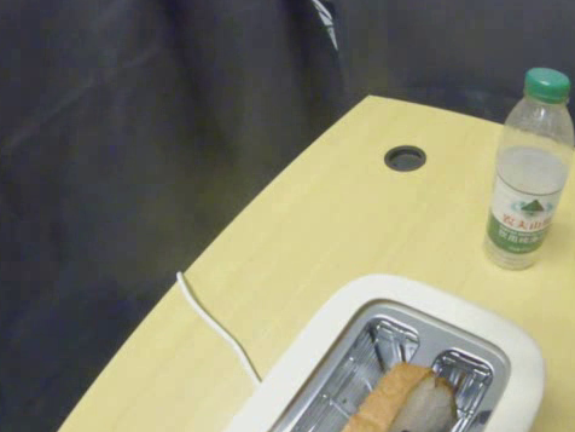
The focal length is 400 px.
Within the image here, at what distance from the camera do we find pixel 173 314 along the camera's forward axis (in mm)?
442

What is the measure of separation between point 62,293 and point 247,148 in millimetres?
423

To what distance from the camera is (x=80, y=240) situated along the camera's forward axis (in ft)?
1.825

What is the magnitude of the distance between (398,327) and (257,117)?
574 mm

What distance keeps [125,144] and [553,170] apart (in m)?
0.543

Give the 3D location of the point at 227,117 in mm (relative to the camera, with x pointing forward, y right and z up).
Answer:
(668, -107, 197)

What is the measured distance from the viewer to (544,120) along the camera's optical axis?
0.755 ft

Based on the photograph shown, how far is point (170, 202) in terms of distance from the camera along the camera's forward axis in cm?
63.6

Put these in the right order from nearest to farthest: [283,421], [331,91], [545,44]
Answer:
[283,421], [545,44], [331,91]

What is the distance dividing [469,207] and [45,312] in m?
0.651

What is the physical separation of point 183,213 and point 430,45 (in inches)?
20.10

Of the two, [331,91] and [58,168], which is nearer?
[58,168]

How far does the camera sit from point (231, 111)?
0.663 meters

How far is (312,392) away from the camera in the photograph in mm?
170

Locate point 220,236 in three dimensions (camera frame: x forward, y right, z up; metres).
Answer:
(0.515, -0.088, -0.028)

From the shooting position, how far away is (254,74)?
63.3cm

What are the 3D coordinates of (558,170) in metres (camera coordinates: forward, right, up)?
(0.250, 0.201, 0.050)

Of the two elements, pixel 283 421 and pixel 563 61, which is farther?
pixel 563 61

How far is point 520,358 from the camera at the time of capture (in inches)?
5.76

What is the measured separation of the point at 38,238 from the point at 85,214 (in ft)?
0.282

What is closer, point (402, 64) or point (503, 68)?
point (503, 68)

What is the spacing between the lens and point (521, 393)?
13.5cm

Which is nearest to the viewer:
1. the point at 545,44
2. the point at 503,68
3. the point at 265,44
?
the point at 545,44
